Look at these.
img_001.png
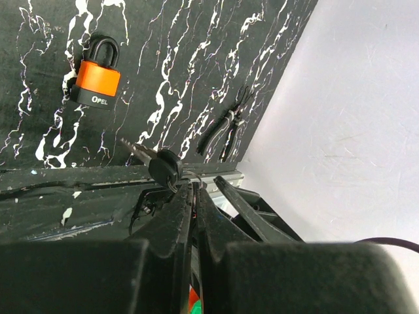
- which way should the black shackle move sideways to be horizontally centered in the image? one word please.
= right
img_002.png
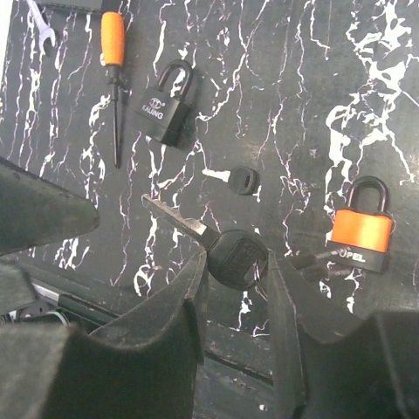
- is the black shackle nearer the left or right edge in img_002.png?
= right
